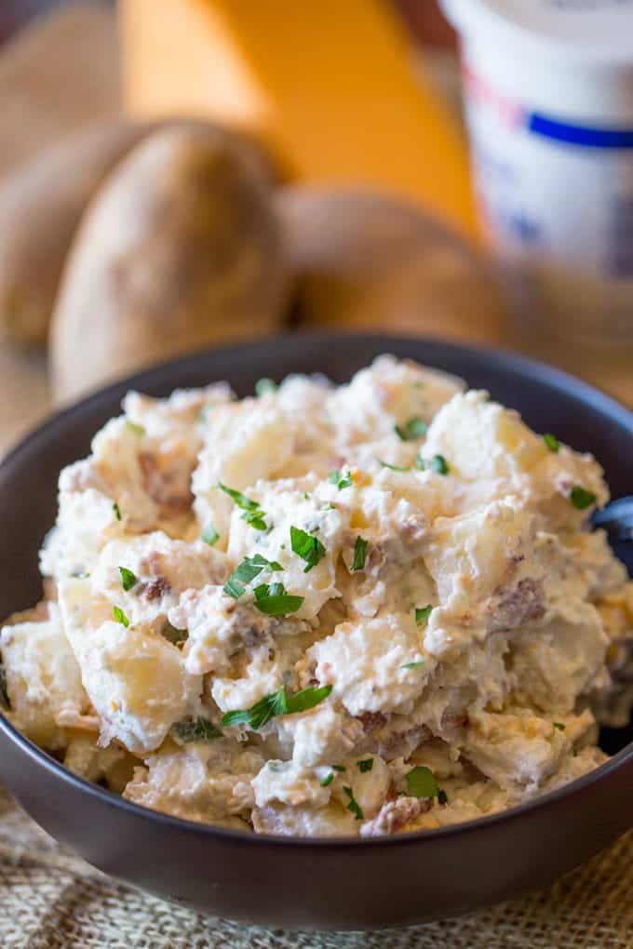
Give the true size of the chopped parsley garnish @ <276, 706> along its longest axis.
Looks like 23 mm.

What's the depth of the bacon bit @ <396, 815> in this frame?
Its depth is about 381 mm.

